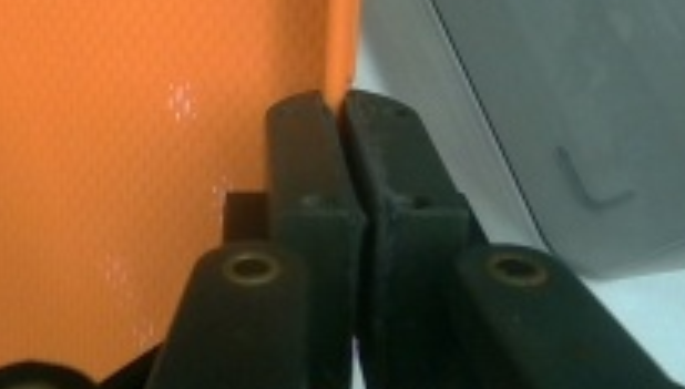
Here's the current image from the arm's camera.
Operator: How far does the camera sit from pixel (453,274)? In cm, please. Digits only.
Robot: 7.1
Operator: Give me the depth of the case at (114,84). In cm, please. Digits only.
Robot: 9.5
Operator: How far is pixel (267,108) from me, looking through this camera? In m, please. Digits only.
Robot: 0.096
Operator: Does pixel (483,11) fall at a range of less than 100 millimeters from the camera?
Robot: no
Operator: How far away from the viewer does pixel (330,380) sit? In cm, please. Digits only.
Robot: 7.5
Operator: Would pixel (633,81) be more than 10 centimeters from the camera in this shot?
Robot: yes
